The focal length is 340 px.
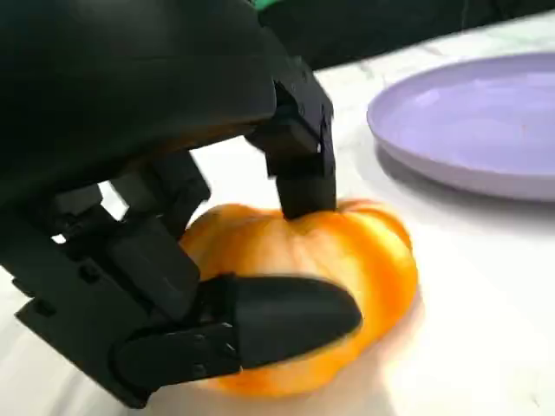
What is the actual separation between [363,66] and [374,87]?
111mm

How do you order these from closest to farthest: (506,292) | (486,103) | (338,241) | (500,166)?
(338,241) < (506,292) < (500,166) < (486,103)

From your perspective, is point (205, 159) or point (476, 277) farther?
point (205, 159)

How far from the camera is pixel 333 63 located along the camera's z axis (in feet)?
2.597

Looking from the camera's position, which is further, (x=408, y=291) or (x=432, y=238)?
(x=432, y=238)

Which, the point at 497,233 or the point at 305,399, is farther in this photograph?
the point at 497,233

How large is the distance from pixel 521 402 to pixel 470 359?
0.018m

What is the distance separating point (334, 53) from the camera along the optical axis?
78.1 centimetres

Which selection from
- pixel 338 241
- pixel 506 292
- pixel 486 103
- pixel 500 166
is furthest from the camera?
pixel 486 103

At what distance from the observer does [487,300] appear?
139 millimetres

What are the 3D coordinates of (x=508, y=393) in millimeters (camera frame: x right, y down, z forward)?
(73, 60, 109)

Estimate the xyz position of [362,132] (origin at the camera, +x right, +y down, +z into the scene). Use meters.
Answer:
(0.073, -0.070, 0.311)

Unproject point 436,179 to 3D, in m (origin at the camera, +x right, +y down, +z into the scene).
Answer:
(0.088, -0.017, 0.193)

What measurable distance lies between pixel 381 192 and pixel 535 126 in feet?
0.419

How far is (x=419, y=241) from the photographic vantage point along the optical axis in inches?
6.99

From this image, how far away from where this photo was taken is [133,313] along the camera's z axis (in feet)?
0.255

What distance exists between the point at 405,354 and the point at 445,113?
0.743ft

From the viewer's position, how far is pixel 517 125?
248 mm

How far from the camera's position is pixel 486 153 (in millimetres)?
231

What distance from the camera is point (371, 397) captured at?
0.117 meters

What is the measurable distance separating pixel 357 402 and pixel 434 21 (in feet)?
2.815

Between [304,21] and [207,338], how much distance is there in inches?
31.85

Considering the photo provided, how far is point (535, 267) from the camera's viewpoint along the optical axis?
0.146m
